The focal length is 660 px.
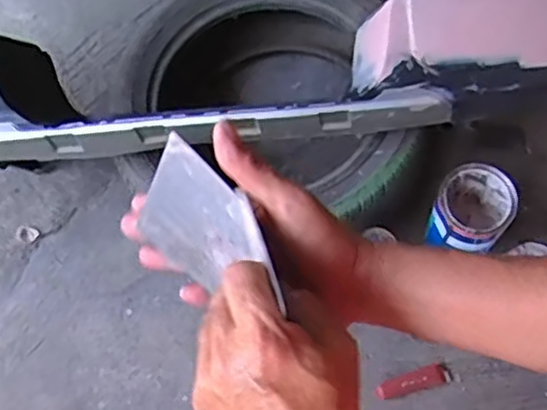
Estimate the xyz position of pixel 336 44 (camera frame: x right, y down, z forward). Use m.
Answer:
(0.185, -0.437, 1.925)

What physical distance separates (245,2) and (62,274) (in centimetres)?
92.0

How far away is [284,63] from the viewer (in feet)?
6.630

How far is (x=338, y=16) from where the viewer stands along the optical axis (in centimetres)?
185.5

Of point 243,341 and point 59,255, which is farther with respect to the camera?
point 59,255

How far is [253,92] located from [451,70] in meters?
0.783

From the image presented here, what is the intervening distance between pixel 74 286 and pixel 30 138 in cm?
56.9

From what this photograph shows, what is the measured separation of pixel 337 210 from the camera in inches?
54.58

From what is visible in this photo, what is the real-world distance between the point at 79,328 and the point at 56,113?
572 millimetres

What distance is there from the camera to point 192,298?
505 millimetres

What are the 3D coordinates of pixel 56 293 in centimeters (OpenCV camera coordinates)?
(-62.0, 26.4, 193.6)

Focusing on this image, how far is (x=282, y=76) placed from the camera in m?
2.041

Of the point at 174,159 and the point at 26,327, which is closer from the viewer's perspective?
the point at 174,159

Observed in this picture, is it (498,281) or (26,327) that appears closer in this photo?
(498,281)

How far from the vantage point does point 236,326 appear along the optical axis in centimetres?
35.5

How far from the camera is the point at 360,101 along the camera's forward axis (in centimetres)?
145.0

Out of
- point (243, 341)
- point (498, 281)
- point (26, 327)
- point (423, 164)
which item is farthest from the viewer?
point (26, 327)

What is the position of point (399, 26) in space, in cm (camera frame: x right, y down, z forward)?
(27.7, -37.6, 147.8)

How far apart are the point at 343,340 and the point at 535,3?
1.234m

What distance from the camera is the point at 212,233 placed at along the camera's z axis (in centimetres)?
46.4

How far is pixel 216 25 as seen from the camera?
6.310ft

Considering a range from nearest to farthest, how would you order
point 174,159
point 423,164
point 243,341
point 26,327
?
1. point 243,341
2. point 174,159
3. point 423,164
4. point 26,327

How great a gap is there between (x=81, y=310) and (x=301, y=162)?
77.0 cm
